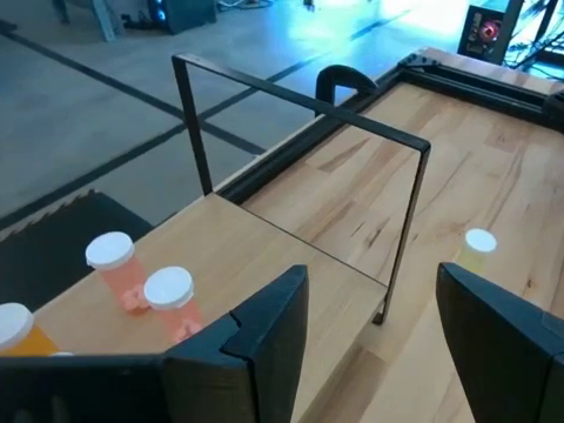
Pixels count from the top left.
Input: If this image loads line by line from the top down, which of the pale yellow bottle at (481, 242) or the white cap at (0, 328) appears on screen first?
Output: The pale yellow bottle
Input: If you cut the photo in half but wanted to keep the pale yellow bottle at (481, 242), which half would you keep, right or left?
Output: Right
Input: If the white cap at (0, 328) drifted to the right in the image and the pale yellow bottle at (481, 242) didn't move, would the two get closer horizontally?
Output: Yes
